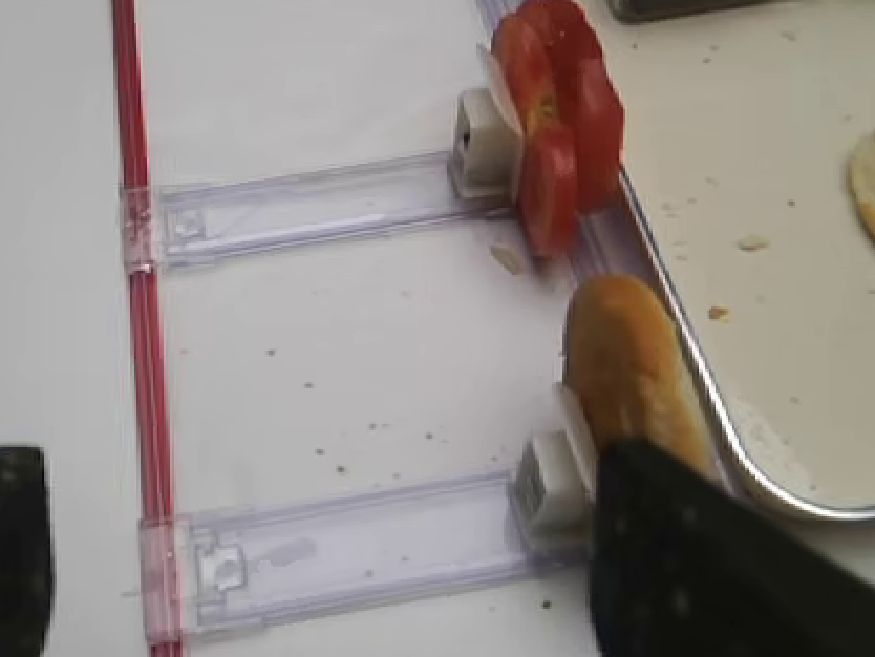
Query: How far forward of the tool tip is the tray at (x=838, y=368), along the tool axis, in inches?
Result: 8.5 in
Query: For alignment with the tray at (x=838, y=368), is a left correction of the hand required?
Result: no
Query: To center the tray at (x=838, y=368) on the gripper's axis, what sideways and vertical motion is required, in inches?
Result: 7.2 in right, 3.5 in down
